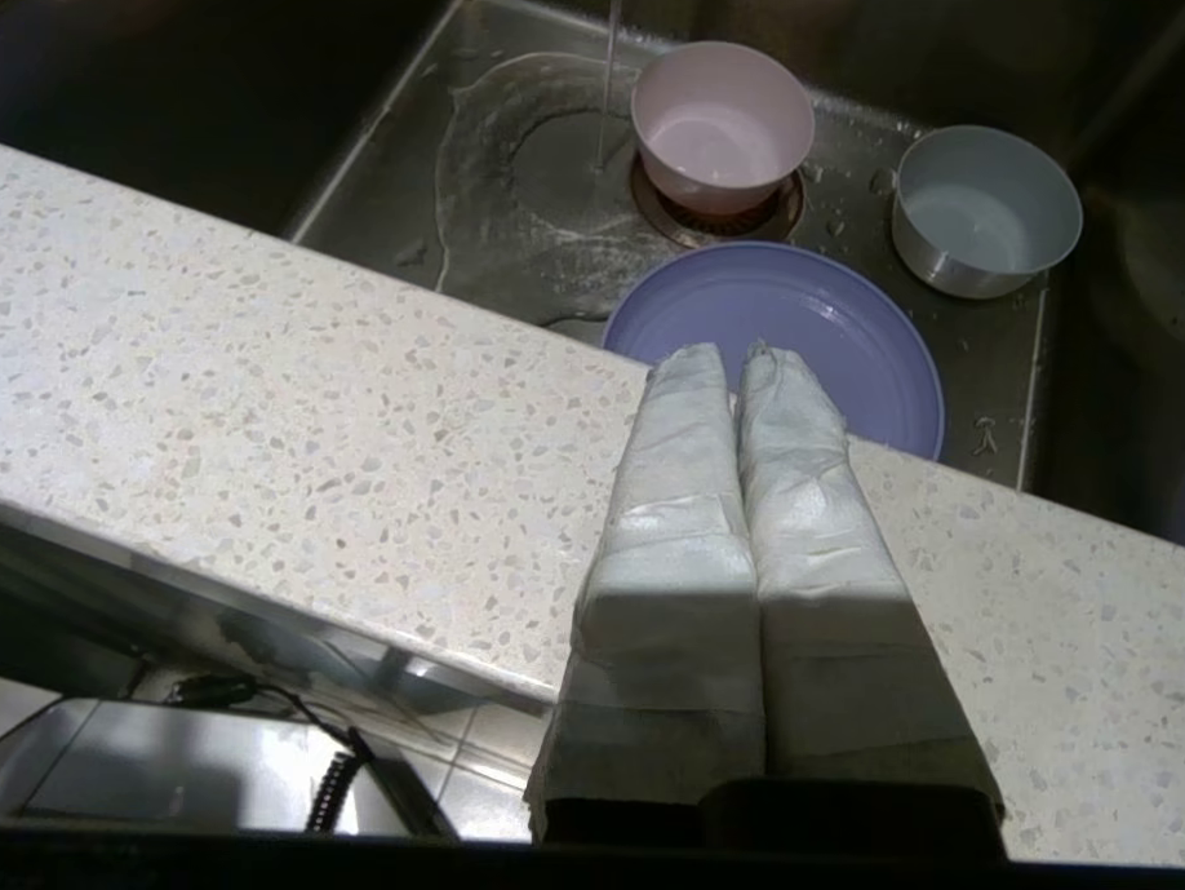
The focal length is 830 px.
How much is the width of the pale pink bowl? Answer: About 0.119 m
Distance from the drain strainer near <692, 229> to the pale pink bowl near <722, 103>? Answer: About 0.097 m
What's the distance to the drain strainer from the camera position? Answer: About 0.569 m
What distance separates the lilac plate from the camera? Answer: About 0.520 m
